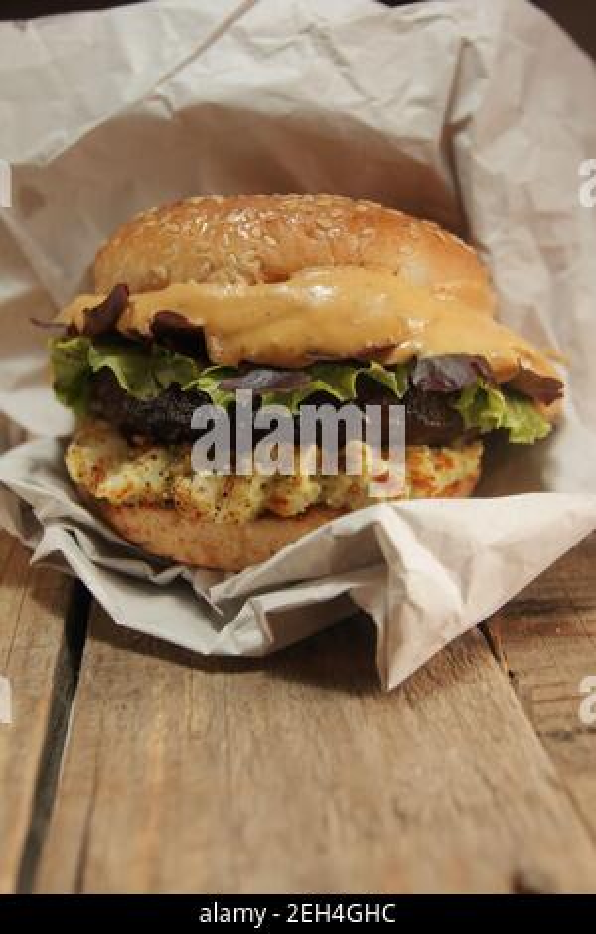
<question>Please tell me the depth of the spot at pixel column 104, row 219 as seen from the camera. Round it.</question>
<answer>The camera is 46 cm from the spot at pixel column 104, row 219.</answer>
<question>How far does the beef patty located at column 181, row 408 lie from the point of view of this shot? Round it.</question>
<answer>About 40 cm.</answer>
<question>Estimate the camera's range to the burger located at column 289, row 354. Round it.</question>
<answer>It's about 39 cm away.</answer>
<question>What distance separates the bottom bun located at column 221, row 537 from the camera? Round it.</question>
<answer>I'd estimate 40 cm.</answer>
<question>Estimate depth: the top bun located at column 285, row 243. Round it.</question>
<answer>Close to 40 cm.</answer>
